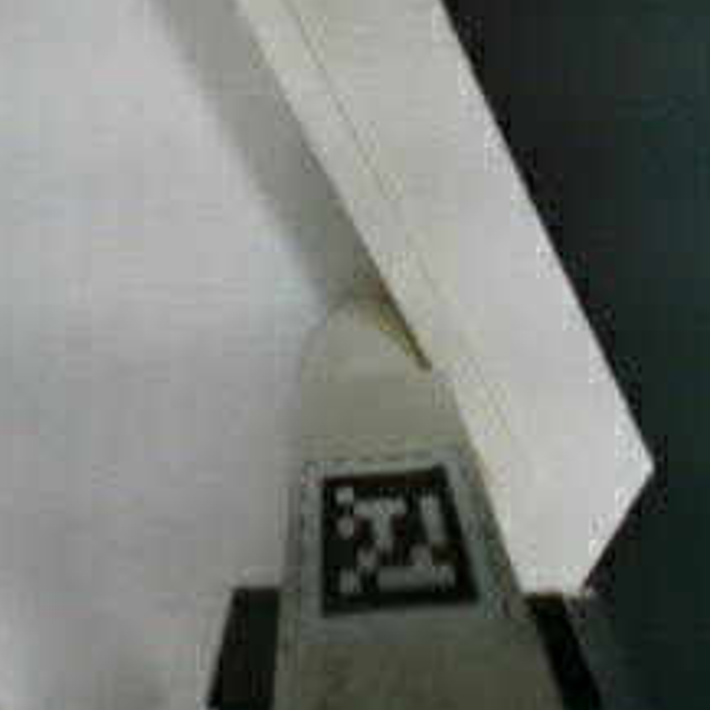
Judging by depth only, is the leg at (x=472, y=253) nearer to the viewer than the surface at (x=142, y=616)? Yes
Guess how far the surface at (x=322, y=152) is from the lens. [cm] 9.9 cm
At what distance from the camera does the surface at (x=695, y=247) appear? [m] 0.138 m
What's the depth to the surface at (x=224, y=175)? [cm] 12.3 cm
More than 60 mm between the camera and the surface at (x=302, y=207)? Yes
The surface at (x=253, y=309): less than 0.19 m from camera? Yes
